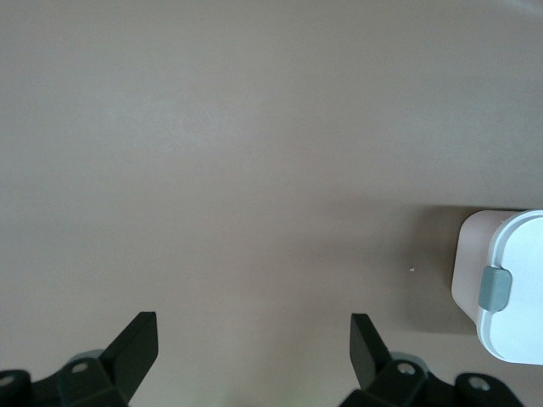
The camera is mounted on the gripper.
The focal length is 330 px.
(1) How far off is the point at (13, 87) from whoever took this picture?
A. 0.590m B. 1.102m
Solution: A.
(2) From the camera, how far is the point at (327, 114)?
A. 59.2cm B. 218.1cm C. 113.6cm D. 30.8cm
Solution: A.
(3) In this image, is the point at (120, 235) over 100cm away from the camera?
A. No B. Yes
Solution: A.
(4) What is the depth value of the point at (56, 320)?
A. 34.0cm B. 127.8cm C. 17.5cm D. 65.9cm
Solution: D.
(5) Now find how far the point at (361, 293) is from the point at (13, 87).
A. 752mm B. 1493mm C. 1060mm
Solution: A.
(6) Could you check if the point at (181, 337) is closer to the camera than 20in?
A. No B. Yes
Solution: A.
